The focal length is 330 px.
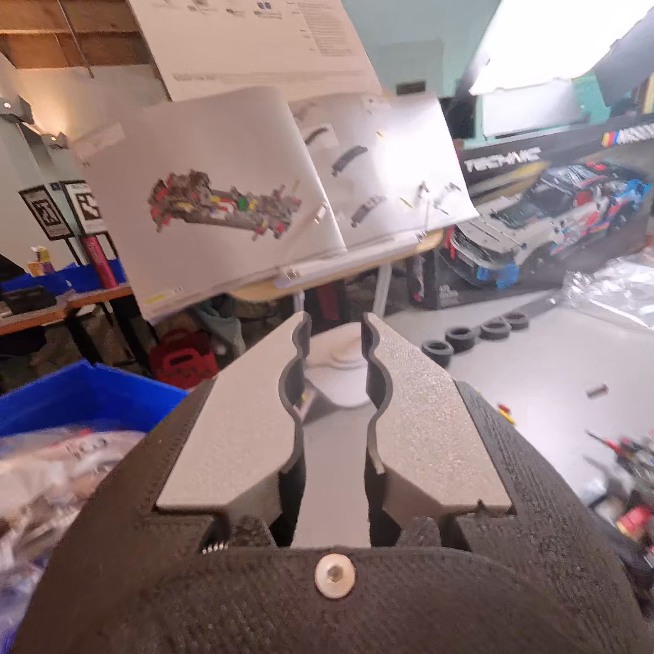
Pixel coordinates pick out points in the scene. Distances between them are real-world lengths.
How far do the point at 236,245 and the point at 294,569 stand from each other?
0.35 m

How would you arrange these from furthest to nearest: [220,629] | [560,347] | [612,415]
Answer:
[560,347]
[612,415]
[220,629]

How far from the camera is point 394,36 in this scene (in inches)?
171.06

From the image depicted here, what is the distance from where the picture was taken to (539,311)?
55.3cm

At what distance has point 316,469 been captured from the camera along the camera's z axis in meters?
0.33

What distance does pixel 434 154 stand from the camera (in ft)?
1.65

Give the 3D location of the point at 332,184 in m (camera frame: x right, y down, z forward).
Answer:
(0.008, -0.170, 0.418)

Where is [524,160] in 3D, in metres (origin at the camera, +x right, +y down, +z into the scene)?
(0.317, -0.262, 0.543)

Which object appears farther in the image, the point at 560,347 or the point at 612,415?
the point at 560,347

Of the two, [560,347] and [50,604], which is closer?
[50,604]

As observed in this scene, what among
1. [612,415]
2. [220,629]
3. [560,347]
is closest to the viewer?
[220,629]

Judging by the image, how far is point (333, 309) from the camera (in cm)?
225.0

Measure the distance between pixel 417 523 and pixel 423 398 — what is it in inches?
1.38

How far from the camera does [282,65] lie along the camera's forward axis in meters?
0.44

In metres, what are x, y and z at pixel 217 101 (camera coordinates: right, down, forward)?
(-0.114, -0.234, 0.371)

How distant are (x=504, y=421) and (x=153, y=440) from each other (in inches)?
3.29

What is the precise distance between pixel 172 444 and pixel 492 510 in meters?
0.07

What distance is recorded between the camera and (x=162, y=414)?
33.8 centimetres

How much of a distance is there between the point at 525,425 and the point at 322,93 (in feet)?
1.52

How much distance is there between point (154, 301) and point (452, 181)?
0.44m

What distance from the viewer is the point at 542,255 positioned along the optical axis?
59.6 centimetres

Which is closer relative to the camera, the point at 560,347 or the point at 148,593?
the point at 148,593

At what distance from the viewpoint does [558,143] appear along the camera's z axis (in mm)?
536
